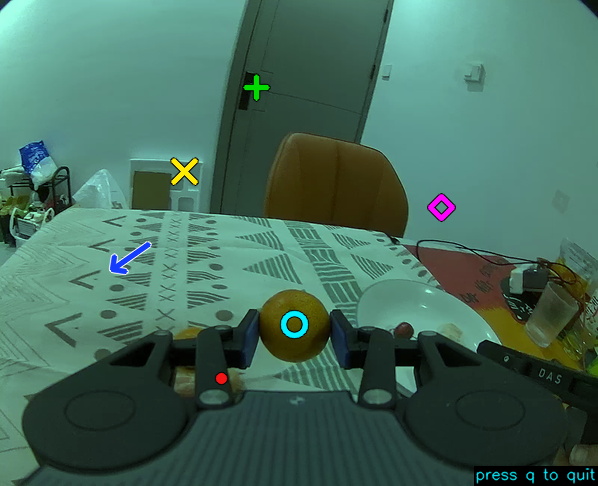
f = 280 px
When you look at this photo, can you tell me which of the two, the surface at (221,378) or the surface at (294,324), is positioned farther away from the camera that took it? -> The surface at (294,324).
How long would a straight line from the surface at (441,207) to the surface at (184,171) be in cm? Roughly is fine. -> 137 cm.
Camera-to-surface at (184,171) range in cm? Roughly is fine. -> 149 cm.
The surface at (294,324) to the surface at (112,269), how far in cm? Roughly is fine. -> 29 cm.
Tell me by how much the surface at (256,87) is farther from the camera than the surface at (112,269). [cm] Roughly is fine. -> 108 cm.
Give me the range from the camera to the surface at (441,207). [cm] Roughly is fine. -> 105 cm.
